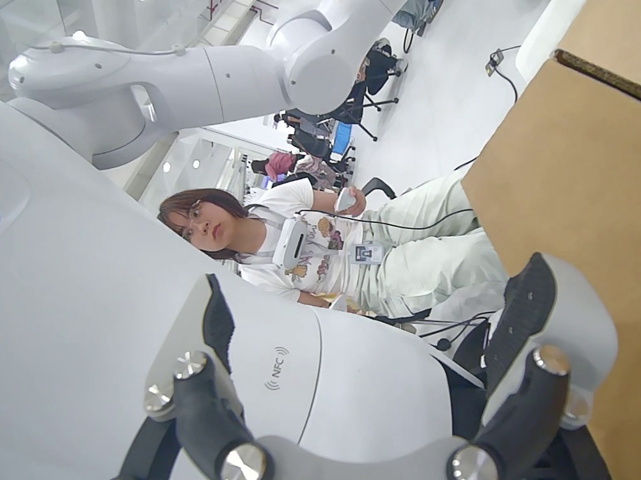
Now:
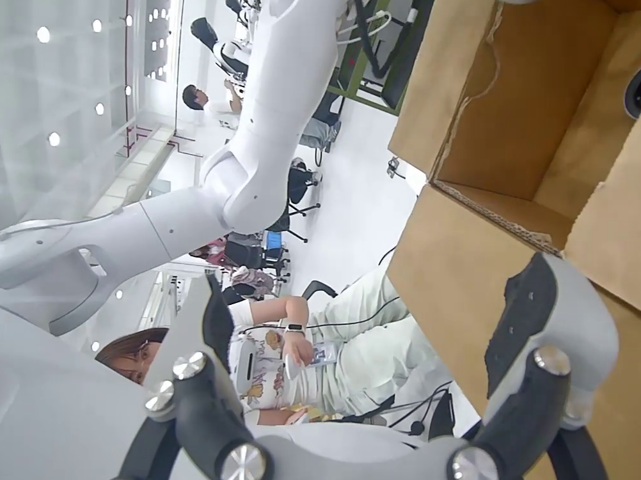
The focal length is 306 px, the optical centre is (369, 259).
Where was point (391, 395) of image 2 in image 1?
[428, 309]
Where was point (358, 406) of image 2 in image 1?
[393, 309]
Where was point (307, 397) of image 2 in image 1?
[346, 289]
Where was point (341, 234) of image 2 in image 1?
[414, 137]
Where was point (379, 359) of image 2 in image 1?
[424, 271]
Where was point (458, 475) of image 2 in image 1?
on the gripper
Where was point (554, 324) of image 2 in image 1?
on the gripper
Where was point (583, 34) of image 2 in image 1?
out of view
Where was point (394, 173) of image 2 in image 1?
[494, 70]
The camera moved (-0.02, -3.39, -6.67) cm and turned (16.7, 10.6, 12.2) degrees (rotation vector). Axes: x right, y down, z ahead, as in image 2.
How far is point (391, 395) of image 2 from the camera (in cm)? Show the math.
Same point in image 1: (428, 309)
Lens distortion: small
Without the rotation = (428, 309) rotated by (-16.7, -10.6, -12.2) degrees = (393, 396)
Parallax in x = 393 - 391 = 2 px, too small to triangulate
Depth by eye ≈ 91.2 cm
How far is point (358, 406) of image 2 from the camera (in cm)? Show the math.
Same point in image 1: (393, 309)
Lens distortion: small
Without the rotation = (393, 309) rotated by (-16.7, -10.6, -12.2) degrees = (357, 407)
Parallax in x = 357 - 358 = -1 px, too small to triangulate
Depth by eye ≈ 92.7 cm
